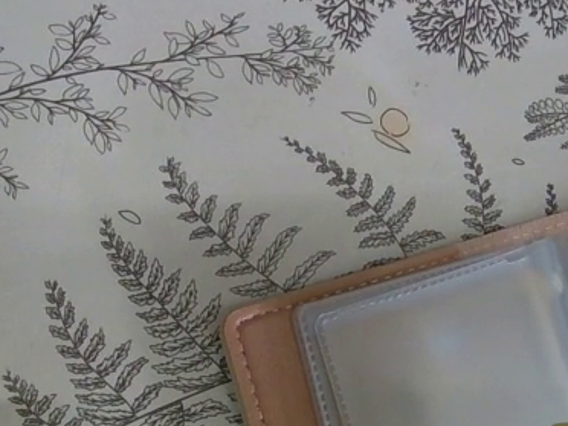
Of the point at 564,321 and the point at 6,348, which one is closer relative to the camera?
the point at 6,348

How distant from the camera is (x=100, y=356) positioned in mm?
124

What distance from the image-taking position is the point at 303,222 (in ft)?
0.461

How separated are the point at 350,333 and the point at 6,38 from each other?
0.102 metres

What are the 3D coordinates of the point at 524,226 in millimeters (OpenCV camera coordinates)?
(58, 4, 149)

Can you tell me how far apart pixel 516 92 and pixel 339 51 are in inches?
1.88

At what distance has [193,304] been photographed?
13.1 cm

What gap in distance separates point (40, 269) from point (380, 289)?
75 mm

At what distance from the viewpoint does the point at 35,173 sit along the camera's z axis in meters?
0.128

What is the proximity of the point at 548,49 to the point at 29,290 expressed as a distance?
0.470ft

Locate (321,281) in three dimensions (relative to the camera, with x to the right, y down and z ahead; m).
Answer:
(0.008, 0.016, 0.138)

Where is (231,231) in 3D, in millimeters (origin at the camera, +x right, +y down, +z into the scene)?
(-12, 4, 136)

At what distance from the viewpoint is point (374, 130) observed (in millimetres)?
149

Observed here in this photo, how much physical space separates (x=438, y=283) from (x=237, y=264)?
0.046m

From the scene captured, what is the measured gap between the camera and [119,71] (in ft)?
0.448

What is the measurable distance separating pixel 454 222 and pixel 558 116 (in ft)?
0.136

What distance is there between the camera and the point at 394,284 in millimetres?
134

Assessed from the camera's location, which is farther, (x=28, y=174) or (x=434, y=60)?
(x=434, y=60)

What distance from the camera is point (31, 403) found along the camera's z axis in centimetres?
11.9

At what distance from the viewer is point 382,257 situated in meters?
0.144

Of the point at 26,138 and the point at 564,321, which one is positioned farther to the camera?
the point at 564,321
